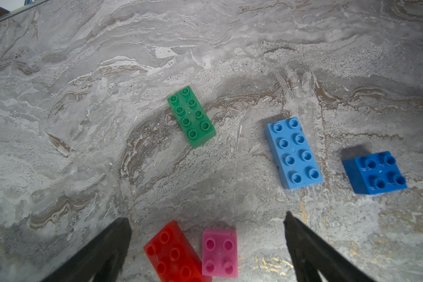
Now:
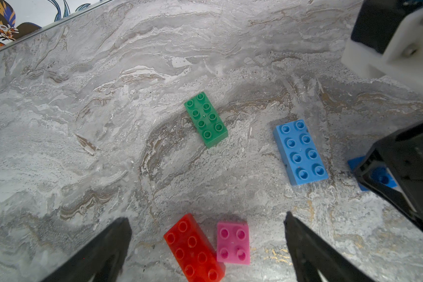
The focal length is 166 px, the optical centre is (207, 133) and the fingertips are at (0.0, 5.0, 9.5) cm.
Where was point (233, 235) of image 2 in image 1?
[220, 246]
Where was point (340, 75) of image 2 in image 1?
[337, 68]
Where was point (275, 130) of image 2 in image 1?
[267, 128]
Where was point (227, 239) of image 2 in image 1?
[212, 251]
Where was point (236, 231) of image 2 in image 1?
[223, 242]
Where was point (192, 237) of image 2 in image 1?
[174, 249]
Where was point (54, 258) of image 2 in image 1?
[23, 273]
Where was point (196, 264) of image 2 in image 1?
[179, 279]
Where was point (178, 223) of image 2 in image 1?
[159, 233]
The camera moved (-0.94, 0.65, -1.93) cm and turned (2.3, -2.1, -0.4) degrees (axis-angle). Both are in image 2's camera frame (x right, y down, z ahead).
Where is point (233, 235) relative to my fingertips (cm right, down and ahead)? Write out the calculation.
In image 1: (220, 246)
Lens distortion: small
Without the rotation = (220, 246) rotated by (-2.3, 2.1, 0.4) degrees = (226, 257)
Parallax in y = 257 - 235 = 22 px
Pixels from centre = 257 - 133 = 124 px
Depth = (focal length * move down - pixels from centre * move ahead) / parallax = (166 * 0.65 - 124 * (-1.93)) / 22 = (107.9 - (-239.32)) / 22 = 347.22 / 22 = 15.8 cm
Right of the camera ~ 2.5 cm
Down from the camera ~ 9.1 cm
From the fingertips = (right, down, depth) - fingertips = (2.5, 9.1, 15.8) - (0.0, 5.0, 9.5) = (2.5, 4.1, 6.3) cm
Between the fingers? no
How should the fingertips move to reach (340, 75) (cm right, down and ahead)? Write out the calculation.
In image 1: (337, 68)
Lens distortion: small
Without the rotation = (337, 68) rotated by (-2.3, 2.1, 0.4) degrees = (345, 75)
Parallax in x = 345 - 340 = 5 px, too small to triangulate
Depth ~ 21.8 cm
Right of the camera ~ 17.6 cm
Down from the camera ~ -7.1 cm
From the fingertips = (right, down, depth) - fingertips = (17.6, -7.1, 21.8) - (0.0, 5.0, 9.5) = (17.6, -12.1, 12.3) cm
Between the fingers? no
